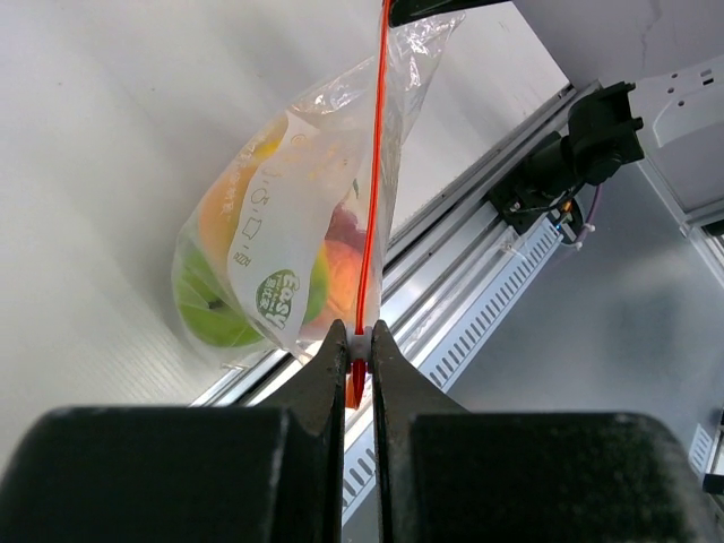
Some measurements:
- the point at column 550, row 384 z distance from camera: 52 cm
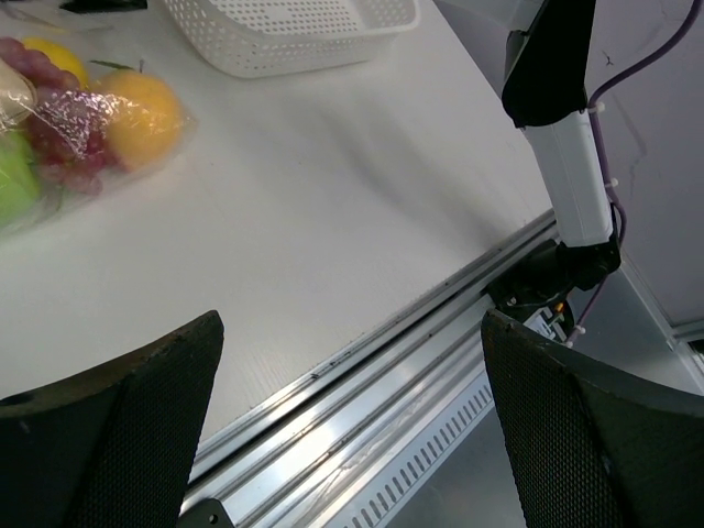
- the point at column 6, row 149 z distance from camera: 29 cm
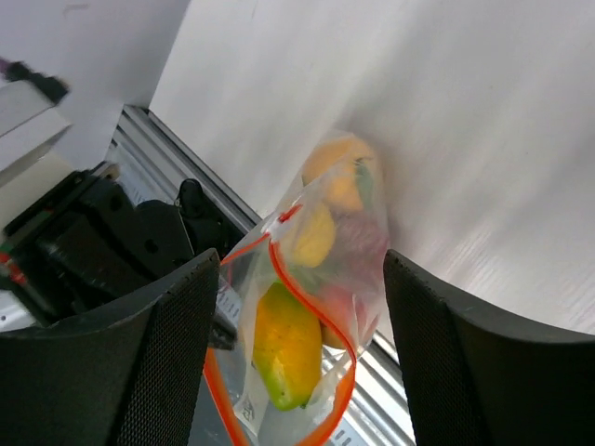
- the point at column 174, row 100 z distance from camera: 56 cm
